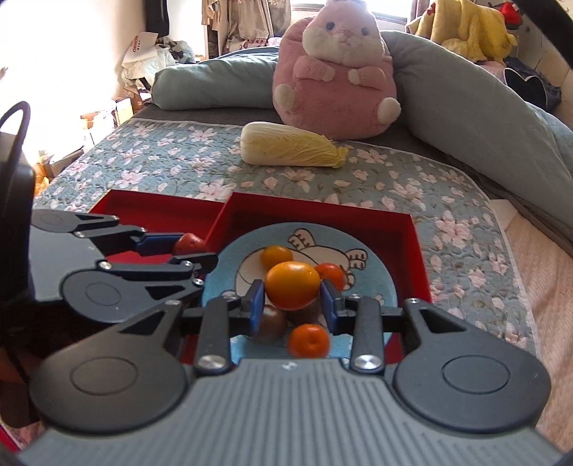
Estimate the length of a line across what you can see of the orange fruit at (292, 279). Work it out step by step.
Actual span: about 2.7 cm
Edge pixels: (292, 261), (292, 310)
Span in pixels = 310 - 261 = 49 px
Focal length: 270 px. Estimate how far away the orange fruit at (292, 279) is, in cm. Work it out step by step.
Distance = focal length * actual span / span in pixels = 270 * 2.7 / 49 = 14.9 cm
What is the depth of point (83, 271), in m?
0.107
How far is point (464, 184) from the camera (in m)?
0.490
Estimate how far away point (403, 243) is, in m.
0.323
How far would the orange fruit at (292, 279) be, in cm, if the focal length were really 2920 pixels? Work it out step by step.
Distance = focal length * actual span / span in pixels = 2920 * 2.7 / 49 = 160.9 cm
